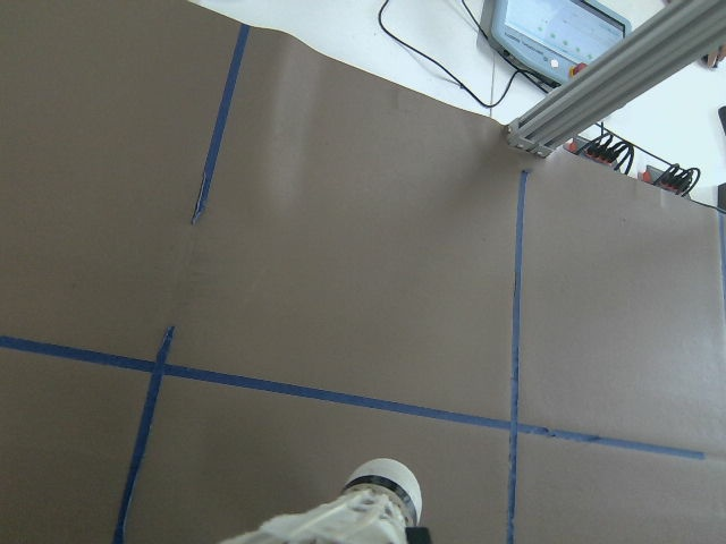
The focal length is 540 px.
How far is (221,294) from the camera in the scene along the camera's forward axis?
21.28 inches

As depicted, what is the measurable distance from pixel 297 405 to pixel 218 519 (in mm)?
126

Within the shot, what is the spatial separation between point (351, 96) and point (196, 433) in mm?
428

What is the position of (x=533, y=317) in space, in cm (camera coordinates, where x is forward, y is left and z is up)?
(67.5, -21.6, -4.5)

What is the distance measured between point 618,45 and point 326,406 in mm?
486

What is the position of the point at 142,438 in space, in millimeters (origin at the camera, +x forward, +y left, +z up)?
(481, 199, -141)

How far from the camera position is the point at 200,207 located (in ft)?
1.82

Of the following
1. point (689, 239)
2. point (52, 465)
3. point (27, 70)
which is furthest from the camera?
point (689, 239)

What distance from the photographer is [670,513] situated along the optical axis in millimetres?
672

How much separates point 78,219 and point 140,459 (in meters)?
0.23

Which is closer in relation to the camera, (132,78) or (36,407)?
(36,407)

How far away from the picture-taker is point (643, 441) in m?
0.69

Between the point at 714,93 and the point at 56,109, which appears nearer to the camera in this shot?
the point at 56,109

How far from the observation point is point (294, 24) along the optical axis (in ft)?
2.49

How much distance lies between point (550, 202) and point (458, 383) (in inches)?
11.72

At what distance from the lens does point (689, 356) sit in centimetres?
75.5

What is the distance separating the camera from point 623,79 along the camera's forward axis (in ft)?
1.89

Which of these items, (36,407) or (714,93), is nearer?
(36,407)

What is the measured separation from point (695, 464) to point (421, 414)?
16.13 inches

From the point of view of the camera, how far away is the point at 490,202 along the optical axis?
27.48 inches

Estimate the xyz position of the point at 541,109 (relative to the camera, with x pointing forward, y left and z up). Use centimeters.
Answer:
(67.5, -22.6, 21.9)

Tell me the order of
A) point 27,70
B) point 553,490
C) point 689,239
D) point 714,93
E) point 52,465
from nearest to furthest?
1. point 52,465
2. point 27,70
3. point 553,490
4. point 689,239
5. point 714,93

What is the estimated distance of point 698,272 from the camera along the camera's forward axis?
31.81 inches
